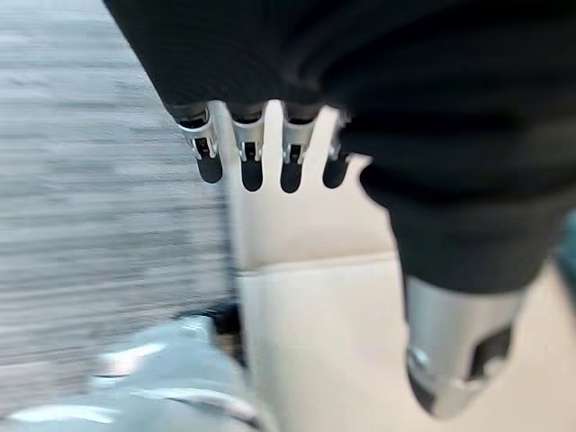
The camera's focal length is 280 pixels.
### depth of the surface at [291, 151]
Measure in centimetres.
15.1 centimetres

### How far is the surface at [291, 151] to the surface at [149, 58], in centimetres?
8.4 centimetres

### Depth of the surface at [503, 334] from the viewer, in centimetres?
6.8 centimetres

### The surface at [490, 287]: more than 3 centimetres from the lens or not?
yes

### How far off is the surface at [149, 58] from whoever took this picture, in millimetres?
75 millimetres

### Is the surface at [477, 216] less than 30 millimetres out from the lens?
no

